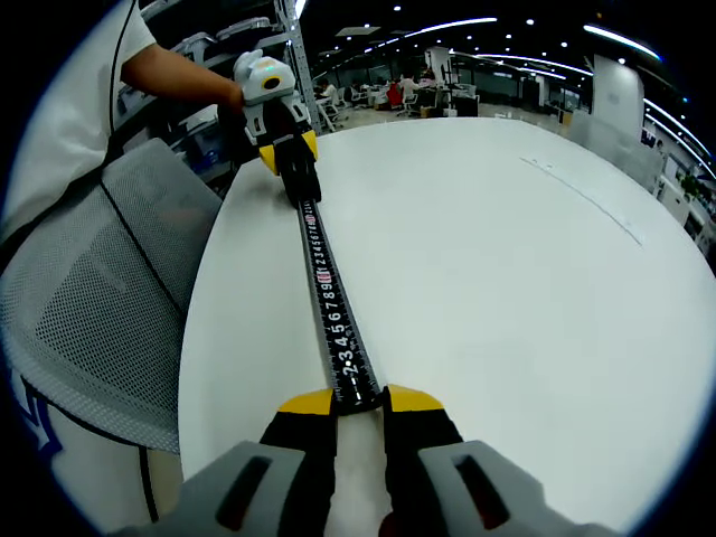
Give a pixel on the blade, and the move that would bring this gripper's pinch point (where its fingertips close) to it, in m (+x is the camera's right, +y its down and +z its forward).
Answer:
(331,323), offset (-0.025, -0.030, 0.027)

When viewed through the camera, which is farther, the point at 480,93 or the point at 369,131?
the point at 480,93

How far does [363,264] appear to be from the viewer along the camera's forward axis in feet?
0.674

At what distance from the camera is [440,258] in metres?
0.197

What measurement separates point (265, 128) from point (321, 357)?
32.2 cm

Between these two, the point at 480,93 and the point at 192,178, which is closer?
the point at 192,178

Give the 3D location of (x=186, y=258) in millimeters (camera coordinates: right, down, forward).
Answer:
(-238, -23, 253)

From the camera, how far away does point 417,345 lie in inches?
5.76

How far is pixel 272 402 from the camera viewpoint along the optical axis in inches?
5.11

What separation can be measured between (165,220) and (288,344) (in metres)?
0.254

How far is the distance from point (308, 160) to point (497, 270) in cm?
25.0

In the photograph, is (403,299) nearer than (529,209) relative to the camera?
Yes

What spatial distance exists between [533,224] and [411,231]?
14.7 cm

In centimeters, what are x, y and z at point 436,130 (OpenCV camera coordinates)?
(19.9, -39.2, 52.8)

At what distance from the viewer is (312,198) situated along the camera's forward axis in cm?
28.6

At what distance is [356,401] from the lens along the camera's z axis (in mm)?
110

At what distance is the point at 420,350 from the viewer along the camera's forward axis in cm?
14.3

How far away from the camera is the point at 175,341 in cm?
17.7
